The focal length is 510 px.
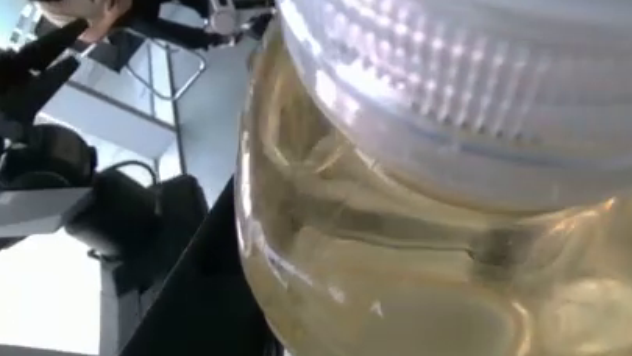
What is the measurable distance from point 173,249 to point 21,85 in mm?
225

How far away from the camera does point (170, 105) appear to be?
3.29 metres

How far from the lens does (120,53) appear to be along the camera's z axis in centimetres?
305.0

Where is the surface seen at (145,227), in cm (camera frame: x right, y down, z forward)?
(-18.8, 5.4, 61.0)

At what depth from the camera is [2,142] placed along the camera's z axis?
521mm

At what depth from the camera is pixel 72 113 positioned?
2874mm

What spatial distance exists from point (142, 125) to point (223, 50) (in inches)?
24.89

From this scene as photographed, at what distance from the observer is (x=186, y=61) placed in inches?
134.50

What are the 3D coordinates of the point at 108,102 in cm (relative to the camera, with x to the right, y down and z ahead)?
(-110.2, -41.4, 290.1)

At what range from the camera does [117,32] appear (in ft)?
9.81

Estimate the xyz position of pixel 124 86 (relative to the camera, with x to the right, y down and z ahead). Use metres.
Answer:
(-1.163, -0.568, 3.296)

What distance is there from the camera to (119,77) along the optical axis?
10.756 feet

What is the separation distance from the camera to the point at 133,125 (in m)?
2.99

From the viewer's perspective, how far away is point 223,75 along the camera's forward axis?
295.7 cm
